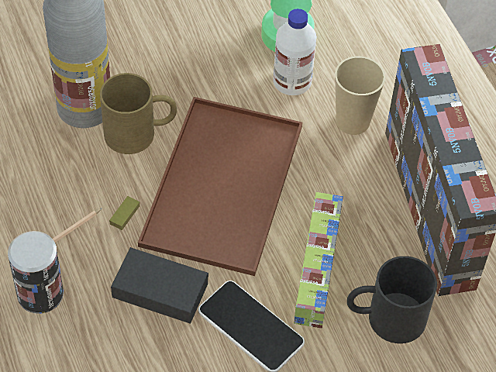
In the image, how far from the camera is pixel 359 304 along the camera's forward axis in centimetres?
191.8

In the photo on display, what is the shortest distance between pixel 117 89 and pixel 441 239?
0.549 metres

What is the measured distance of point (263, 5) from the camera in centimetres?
224.3

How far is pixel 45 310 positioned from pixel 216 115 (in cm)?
43.1

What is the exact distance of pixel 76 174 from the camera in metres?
2.033

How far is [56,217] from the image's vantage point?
6.522 feet

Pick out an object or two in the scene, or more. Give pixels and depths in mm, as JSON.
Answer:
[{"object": "bottle", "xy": [294, 54], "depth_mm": 2053}, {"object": "block", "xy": [124, 212], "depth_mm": 1983}]

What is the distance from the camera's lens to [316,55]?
2184 millimetres

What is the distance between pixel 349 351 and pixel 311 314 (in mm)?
75

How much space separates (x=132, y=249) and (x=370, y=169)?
0.396 metres

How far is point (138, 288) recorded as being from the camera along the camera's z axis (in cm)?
188.4

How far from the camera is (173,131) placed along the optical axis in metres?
2.086

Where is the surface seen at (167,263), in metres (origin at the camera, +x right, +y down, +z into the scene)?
(-0.115, 0.111, 1.910)

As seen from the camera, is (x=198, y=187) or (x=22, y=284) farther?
(x=198, y=187)

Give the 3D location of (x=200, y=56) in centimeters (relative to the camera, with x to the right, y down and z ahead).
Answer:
(-7.8, -21.2, 217.6)

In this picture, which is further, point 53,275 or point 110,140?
point 110,140

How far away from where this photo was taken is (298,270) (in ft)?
6.389
